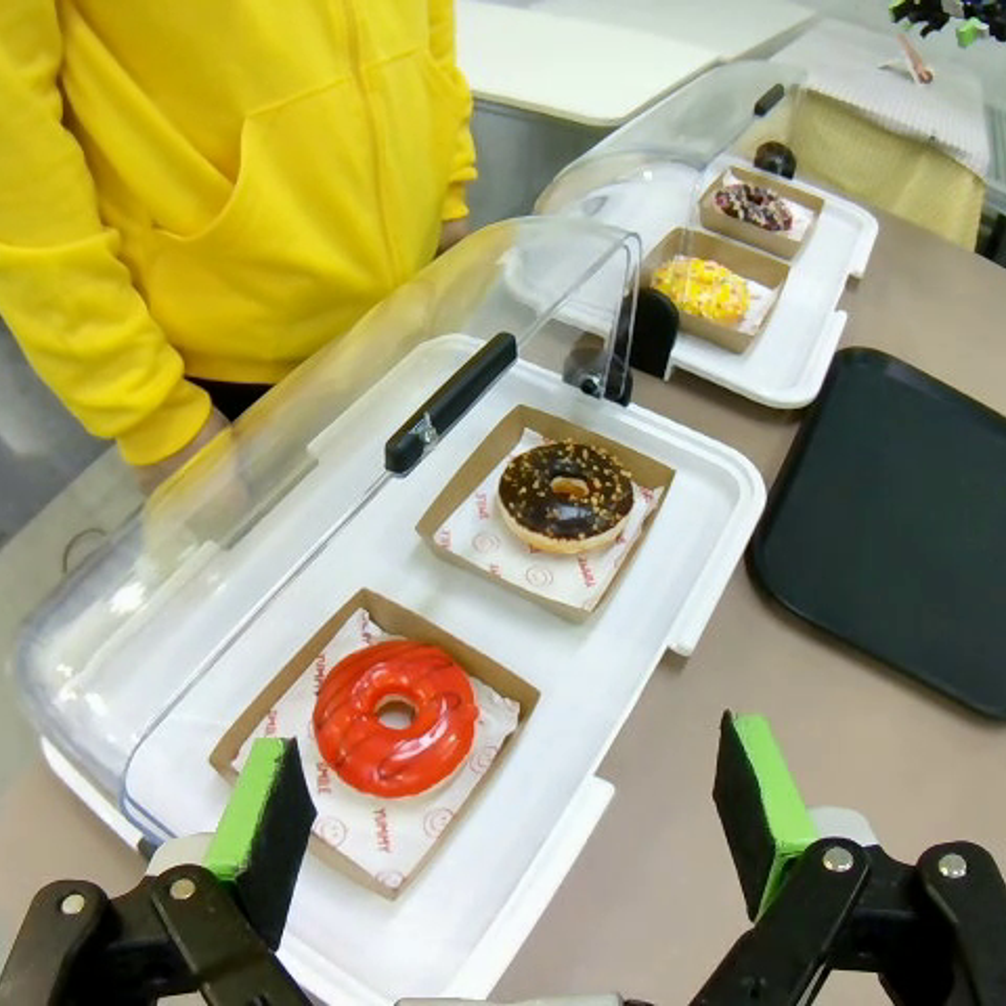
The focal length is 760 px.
Question: Pushed sideways the short way to the frame's border, which border does the bright yellow hoodie hit, right or left?
Answer: Left.

Question: If the red-iced donut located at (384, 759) were exchanged with the bright yellow hoodie, would the red-iced donut have to travel rightward in the camera's view?
Answer: No.

Question: Were the photo printed and hung upside down on a wall, which of the bright yellow hoodie or the red-iced donut would be seen nearer the ceiling?
Answer: The red-iced donut.

